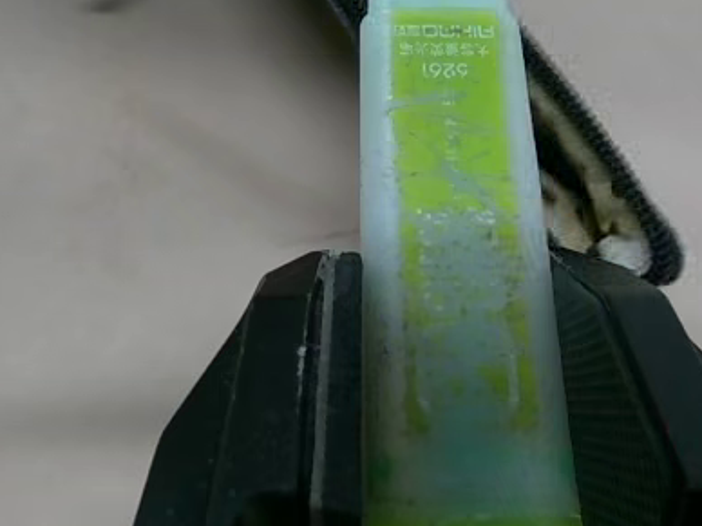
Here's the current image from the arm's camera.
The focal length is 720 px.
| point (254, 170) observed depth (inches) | 8.1 |
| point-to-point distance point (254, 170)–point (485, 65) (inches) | 4.5 |
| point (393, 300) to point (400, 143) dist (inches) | 0.9 |
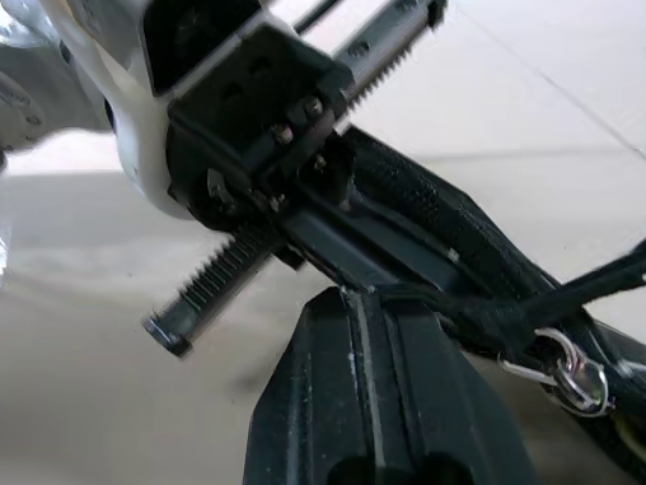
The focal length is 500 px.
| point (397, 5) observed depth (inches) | 5.5 |
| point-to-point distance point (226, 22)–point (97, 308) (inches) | 5.9 |
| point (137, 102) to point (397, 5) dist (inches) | 3.0 |
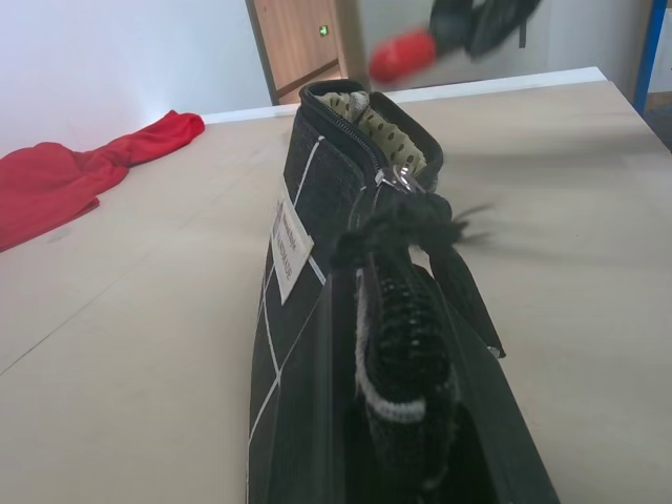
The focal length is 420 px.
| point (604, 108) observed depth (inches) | 16.5 |
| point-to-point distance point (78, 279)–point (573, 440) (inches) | 13.3 |
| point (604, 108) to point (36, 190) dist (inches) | 25.6 |
